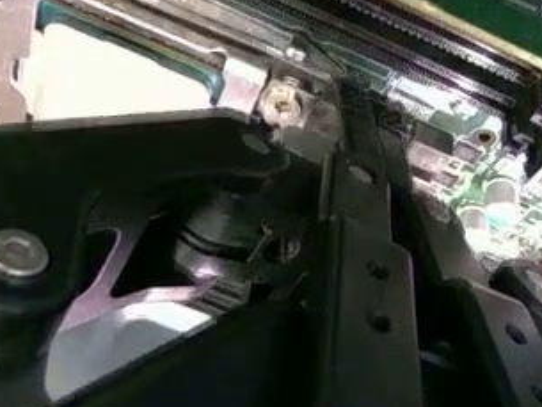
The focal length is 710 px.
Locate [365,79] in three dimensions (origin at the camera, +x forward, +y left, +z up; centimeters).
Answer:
(15.1, -2.0, 2.7)

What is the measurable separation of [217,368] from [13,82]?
0.12 meters

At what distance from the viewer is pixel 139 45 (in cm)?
15.3

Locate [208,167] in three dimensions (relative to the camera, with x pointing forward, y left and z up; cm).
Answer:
(10.2, 0.9, 0.5)

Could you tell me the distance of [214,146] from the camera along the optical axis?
0.350 feet

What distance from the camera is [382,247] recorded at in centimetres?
9.6

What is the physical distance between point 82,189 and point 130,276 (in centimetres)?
2.6

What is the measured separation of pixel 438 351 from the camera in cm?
9.5

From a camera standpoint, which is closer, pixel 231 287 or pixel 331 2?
pixel 231 287

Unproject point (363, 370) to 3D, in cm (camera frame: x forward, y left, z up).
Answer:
(7.3, -1.0, -1.7)

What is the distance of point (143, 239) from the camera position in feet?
0.35

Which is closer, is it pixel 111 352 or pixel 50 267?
pixel 50 267

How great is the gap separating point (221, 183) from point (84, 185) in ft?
0.08

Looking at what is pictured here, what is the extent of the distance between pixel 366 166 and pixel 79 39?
0.07m

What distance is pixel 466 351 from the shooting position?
8.9cm

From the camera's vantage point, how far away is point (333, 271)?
0.284 ft

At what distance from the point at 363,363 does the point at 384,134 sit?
0.07 meters

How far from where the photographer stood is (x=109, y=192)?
0.09 metres

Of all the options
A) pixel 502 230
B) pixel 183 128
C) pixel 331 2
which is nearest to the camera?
pixel 183 128

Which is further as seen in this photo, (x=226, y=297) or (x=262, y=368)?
(x=226, y=297)

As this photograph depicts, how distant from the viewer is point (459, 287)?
0.10 meters

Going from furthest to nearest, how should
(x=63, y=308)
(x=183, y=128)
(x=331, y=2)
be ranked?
(x=331, y=2), (x=183, y=128), (x=63, y=308)

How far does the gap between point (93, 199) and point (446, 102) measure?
9.2 cm
